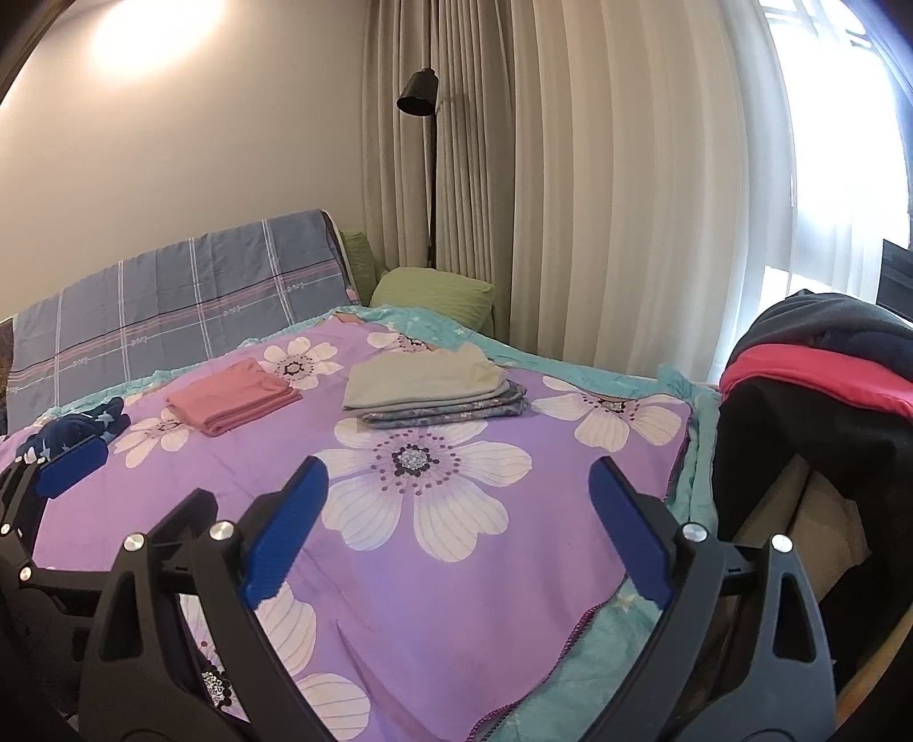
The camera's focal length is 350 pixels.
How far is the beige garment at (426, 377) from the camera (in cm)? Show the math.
Physical size ~ 23.0 cm
Opposite edges: (346, 387), (500, 368)
Size in pixels = sqrt((500 - 346)**2 + (387 - 368)**2) = 155 px
Distance from the camera = focal length * physical size / size in pixels = 350 * 23.0 / 155 = 51.9 cm
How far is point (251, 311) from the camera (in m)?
1.067
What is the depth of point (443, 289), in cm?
105.7
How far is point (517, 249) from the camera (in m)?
1.066
